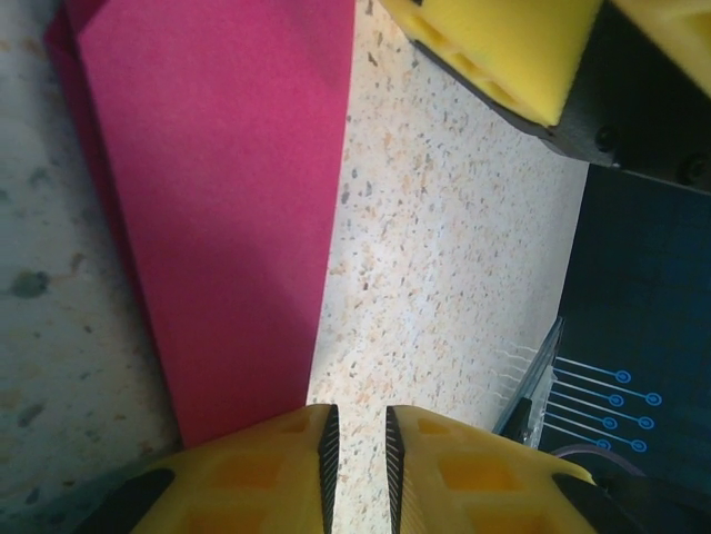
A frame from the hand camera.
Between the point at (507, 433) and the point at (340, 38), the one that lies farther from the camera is the point at (507, 433).
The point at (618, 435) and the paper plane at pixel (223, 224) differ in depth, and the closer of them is the paper plane at pixel (223, 224).
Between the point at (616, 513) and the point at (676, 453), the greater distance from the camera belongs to the point at (676, 453).
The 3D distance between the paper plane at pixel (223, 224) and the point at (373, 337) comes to 7 cm.
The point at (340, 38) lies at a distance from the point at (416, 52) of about 4 cm.
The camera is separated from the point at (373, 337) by 13 cm.
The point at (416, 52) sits 11 cm from the camera.
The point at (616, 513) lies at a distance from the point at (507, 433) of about 35 cm.
